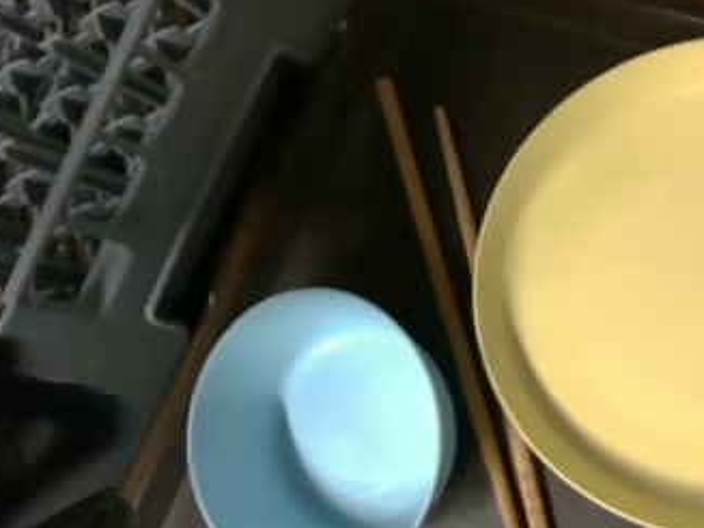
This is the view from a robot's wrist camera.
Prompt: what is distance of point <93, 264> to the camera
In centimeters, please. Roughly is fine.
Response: 33 cm

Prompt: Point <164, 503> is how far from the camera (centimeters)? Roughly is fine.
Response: 37 cm

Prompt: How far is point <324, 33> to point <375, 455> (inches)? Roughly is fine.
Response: 9 in

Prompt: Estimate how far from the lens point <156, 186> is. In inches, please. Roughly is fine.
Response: 13 in

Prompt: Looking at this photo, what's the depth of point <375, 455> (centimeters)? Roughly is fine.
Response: 31 cm

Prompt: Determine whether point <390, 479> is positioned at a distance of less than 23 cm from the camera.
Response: no

